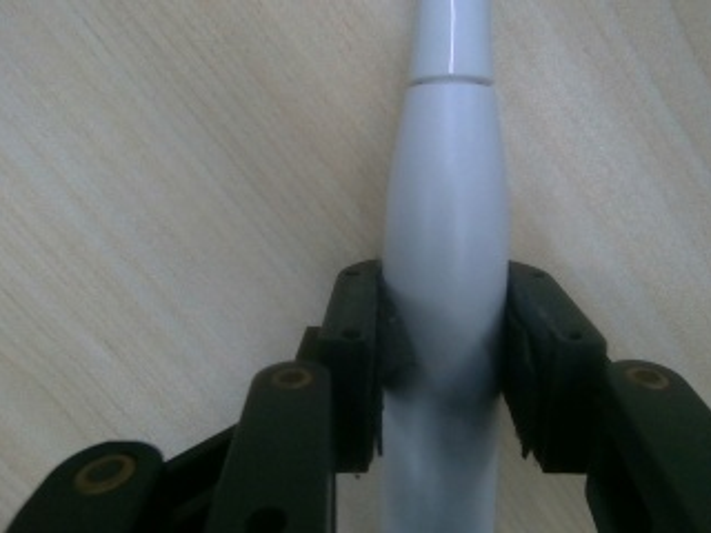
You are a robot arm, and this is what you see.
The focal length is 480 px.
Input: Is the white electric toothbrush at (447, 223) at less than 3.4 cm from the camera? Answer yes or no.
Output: no
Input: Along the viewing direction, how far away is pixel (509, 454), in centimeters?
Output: 12.2 cm
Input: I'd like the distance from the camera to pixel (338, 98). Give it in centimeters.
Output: 10.7 cm
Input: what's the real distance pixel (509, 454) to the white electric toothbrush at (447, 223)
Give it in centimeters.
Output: 7.4 cm
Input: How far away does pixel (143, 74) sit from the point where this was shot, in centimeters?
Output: 10.9 cm
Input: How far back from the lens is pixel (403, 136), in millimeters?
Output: 82 mm
